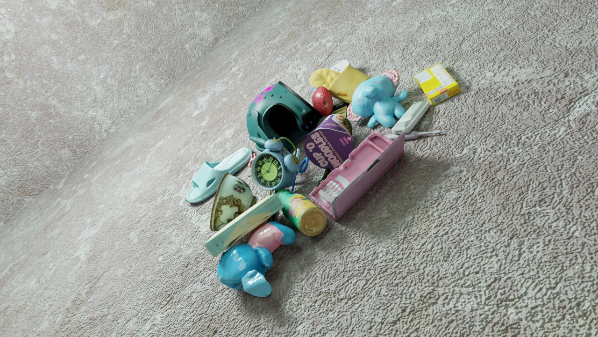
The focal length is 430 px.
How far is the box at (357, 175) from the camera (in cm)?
95.6
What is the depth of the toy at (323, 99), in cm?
133.0
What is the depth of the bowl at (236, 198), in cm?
113.4
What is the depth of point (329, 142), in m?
1.067
